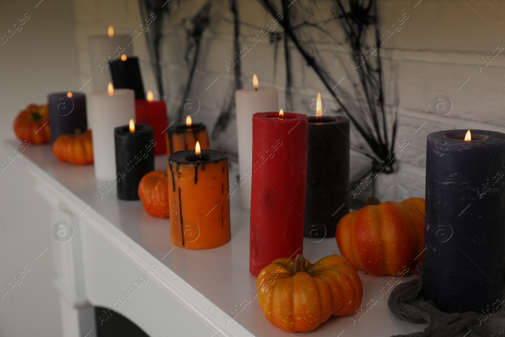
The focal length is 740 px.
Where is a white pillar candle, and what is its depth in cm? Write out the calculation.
Position in the image: (245, 131)
Edges: (242, 206), (255, 75)
Size in the image = √((255 - 242)² + (206 - 75)²) = 132 px
True size ≈ 19.4 cm
Distance = focal length × true size / size in the image = 740 × 19.4 / 132 = 108.8 cm
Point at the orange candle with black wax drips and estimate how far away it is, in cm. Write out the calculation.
Position in the image: (198, 199)
Edges: (196, 143), (200, 248)
Size in the image = √((200 - 196)² + (248 - 143)²) = 105 px
True size ≈ 14.2 cm
Distance = focal length × true size / size in the image = 740 × 14.2 / 105 = 100.1 cm
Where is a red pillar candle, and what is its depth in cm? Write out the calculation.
Position in the image: (277, 187)
Edges: (256, 275), (284, 113)
Size in the image = √((284 - 256)² + (275 - 113)²) = 164 px
True size ≈ 19.9 cm
Distance = focal length × true size / size in the image = 740 × 19.9 / 164 = 89.8 cm
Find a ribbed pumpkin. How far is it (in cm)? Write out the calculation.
Position in the image: (308, 292)
Edges: (257, 298), (361, 285)
Size in the image = √((361 - 257)² + (298 - 285)²) = 105 px
True size ≈ 11.7 cm
Distance = focal length × true size / size in the image = 740 × 11.7 / 105 = 82.5 cm
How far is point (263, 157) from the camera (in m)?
0.878
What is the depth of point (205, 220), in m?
0.995
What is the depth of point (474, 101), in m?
0.970
